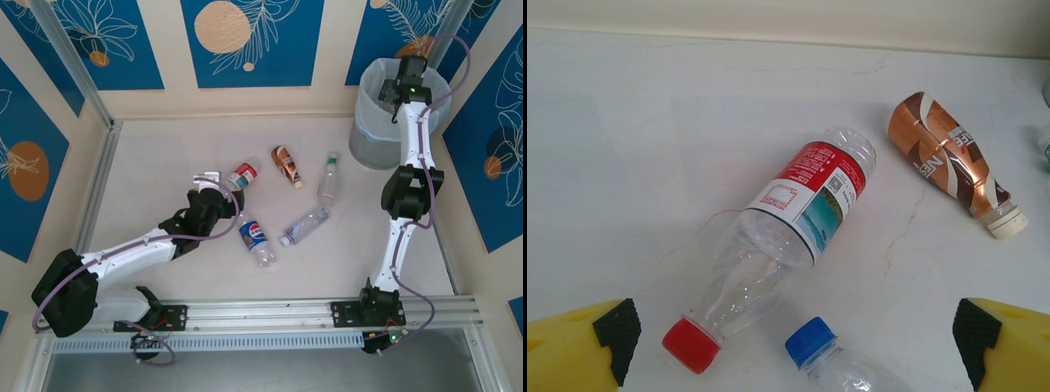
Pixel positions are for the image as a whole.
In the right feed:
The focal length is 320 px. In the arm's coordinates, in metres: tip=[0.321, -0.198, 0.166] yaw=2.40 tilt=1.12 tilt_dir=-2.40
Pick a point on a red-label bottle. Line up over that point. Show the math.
Red-label bottle: pixel (789, 237)
Where the gripper would land: (757, 388)
Gap right in the picture ≈ 0.012 m
Gap up in the picture ≈ 0.083 m
Picture right, in the arm's axes = (cos(yaw), sin(yaw)) = (cos(2.40), sin(2.40)) = (-0.737, 0.675)
Picture up, in the arm's axes = (-sin(yaw), cos(yaw)) = (-0.675, -0.737)
Move = gap right × picture right + gap up × picture up = 0.012 × (-0.737, 0.675) + 0.083 × (-0.675, -0.737) = (-0.065, -0.053) m
Target = tip + move = (0.321, -0.198) + (-0.065, -0.053) = (0.256, -0.251) m
Length of the move = √((-0.065)² + (-0.053)²) = 0.084 m
Lined up before moving (within 0.02 m)? 0.084 ≥ 0.02, so no
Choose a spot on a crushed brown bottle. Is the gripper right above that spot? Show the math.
Crushed brown bottle: pixel (948, 159)
Where the gripper would land: (757, 388)
Gap right in the picture ≈ 0.168 m
Gap up in the picture ≈ 0.184 m
Picture right, in the arm's axes = (cos(yaw), sin(yaw)) = (cos(2.40), sin(2.40)) = (-0.737, 0.675)
Picture up, in the arm's axes = (-sin(yaw), cos(yaw)) = (-0.675, -0.737)
Move = gap right × picture right + gap up × picture up = 0.168 × (-0.737, 0.675) + 0.184 × (-0.675, -0.737) = (-0.248, -0.022) m
Target = tip + move = (0.321, -0.198) + (-0.248, -0.022) = (0.073, -0.220) m
Length of the move = √((-0.248)² + (-0.022)²) = 0.249 m
Lined up (within 0.02 m)? 0.249 ≥ 0.02, so no
